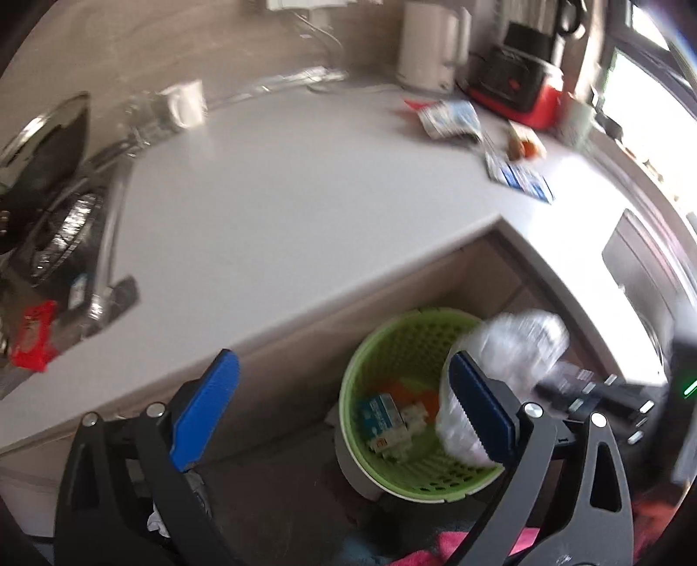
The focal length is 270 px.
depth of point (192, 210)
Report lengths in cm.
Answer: It's about 26.2 cm away.
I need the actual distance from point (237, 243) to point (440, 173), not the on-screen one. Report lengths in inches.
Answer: About 9.7 in, straight-line.
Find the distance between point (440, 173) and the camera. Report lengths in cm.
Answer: Its depth is about 29.6 cm.
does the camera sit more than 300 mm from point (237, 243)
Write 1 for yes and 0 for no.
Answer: 0
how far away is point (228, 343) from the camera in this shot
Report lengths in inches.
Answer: 7.1 in, roughly.
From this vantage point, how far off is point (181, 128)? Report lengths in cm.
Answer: 39.7 cm from the camera.
